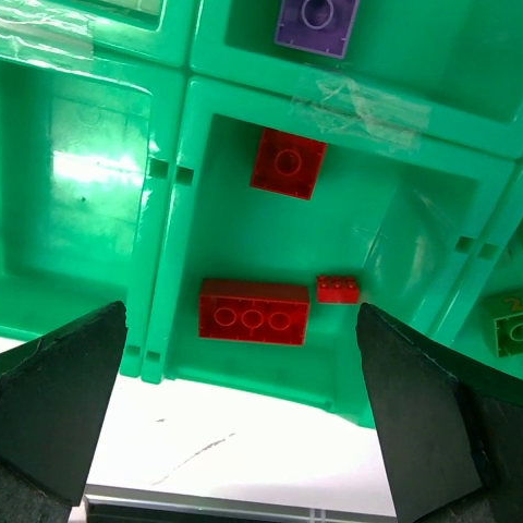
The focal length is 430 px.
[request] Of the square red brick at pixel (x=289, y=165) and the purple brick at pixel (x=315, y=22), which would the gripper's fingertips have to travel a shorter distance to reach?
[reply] The square red brick
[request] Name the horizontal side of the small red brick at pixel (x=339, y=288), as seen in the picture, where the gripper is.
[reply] Left
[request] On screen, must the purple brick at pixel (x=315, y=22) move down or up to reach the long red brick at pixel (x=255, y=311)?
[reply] Down
